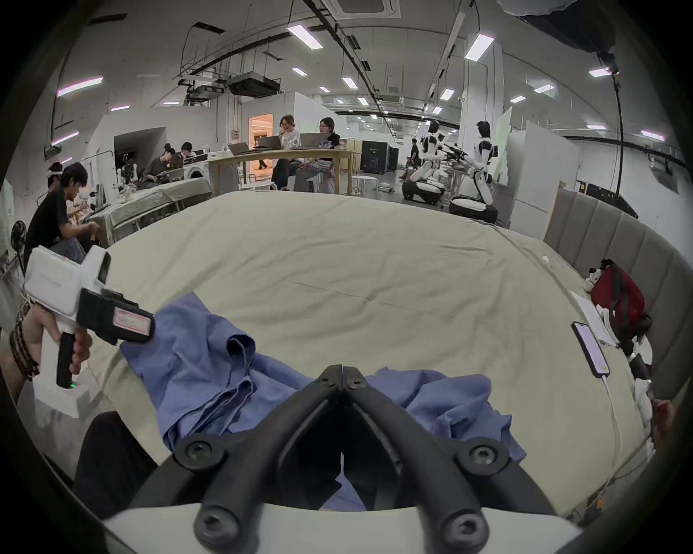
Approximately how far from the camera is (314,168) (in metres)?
2.502

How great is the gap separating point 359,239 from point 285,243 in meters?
0.193

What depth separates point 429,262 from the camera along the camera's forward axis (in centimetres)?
46.0

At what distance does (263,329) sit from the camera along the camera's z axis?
0.262m

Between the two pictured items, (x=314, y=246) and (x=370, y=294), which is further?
(x=314, y=246)

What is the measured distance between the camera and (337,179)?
1.774m

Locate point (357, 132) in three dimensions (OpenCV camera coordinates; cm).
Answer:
(40.7, -570.0, 681.8)

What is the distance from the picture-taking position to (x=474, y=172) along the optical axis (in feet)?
7.382

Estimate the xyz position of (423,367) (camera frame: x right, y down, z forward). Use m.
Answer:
(0.095, 0.111, 0.226)

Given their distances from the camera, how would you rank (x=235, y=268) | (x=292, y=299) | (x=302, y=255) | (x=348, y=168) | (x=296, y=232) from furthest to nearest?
(x=348, y=168) > (x=296, y=232) > (x=302, y=255) > (x=235, y=268) > (x=292, y=299)

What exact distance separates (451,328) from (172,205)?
2279mm

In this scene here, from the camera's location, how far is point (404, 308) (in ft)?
1.047

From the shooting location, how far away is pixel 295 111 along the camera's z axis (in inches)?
202.60

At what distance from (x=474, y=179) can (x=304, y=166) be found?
7.841ft

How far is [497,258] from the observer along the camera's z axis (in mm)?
523

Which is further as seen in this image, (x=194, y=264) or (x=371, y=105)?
(x=371, y=105)

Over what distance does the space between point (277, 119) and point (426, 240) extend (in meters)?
7.489

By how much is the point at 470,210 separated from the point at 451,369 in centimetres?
281.3

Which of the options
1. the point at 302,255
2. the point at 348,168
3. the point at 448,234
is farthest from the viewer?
the point at 348,168

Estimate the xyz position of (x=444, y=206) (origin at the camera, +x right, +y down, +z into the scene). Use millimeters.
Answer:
(1721, -1238, 3213)

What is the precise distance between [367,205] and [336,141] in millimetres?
1613

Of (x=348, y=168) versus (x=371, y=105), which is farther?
(x=371, y=105)

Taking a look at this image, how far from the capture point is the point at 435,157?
2.837 m
